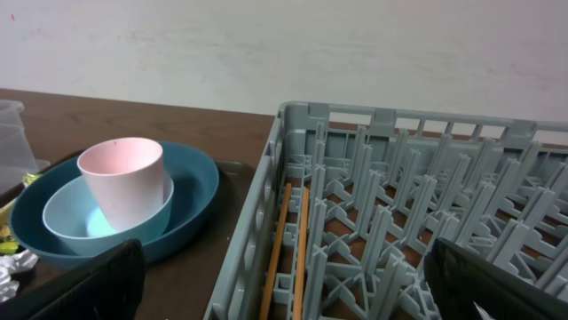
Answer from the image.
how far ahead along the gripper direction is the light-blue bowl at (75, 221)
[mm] About 165 mm along the axis.
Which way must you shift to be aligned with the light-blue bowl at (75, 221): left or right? Pretty sure it's left.
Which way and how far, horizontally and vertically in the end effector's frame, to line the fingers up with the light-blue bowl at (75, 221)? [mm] The gripper should go 211 mm left and 108 mm down.
